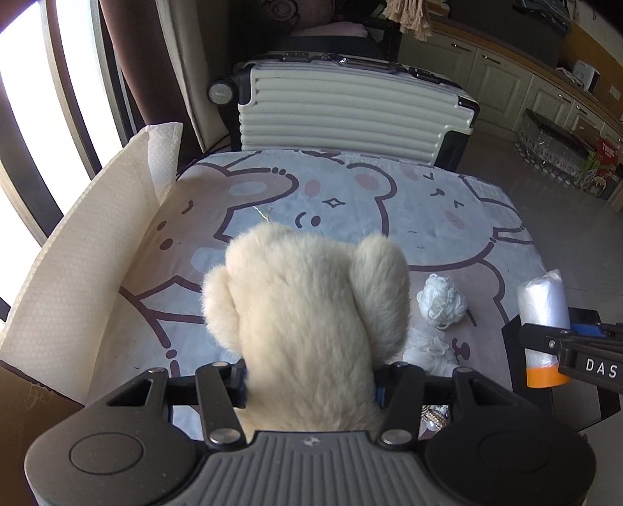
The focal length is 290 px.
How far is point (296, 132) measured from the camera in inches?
20.45

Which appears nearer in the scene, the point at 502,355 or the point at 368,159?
the point at 502,355

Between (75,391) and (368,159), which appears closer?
(75,391)

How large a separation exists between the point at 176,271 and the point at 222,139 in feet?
1.18

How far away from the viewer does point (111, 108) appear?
1.304 ft

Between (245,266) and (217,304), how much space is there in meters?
0.02

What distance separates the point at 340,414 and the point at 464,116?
59.8 centimetres

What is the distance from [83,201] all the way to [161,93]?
270mm

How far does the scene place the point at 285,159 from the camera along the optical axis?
526 millimetres

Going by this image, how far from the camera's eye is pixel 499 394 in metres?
0.07

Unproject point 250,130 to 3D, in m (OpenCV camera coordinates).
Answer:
(-0.120, -0.306, 0.514)

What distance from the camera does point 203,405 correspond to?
0.07 metres

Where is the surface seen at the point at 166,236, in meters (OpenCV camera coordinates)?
(-0.230, -0.076, 0.422)

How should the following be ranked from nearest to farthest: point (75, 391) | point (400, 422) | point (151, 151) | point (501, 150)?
point (400, 422) < point (75, 391) < point (151, 151) < point (501, 150)

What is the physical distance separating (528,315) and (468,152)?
1127mm

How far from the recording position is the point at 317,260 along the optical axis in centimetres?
11.3

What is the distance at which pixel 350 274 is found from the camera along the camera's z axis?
115mm

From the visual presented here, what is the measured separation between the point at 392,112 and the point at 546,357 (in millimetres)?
495

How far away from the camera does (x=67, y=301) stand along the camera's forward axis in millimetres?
249

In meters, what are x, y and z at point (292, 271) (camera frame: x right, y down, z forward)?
(-0.007, -0.004, 0.111)

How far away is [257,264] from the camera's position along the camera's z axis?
0.384 ft

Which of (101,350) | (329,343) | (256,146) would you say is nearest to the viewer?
(329,343)

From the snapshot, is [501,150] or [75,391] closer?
[75,391]
